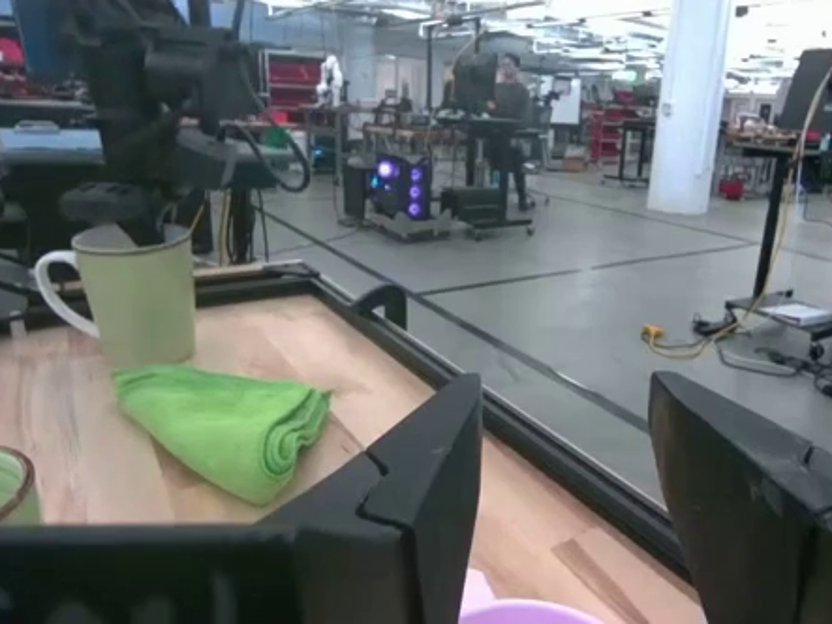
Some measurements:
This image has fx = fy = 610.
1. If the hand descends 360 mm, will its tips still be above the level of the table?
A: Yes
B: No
B
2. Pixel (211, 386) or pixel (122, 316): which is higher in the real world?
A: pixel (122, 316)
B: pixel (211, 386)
A
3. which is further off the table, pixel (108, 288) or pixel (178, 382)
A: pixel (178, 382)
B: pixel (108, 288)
B
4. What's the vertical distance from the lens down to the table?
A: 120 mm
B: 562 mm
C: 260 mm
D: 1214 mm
C
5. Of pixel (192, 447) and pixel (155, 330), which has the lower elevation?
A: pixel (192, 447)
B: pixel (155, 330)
A
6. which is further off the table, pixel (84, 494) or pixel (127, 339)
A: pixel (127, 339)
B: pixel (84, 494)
A
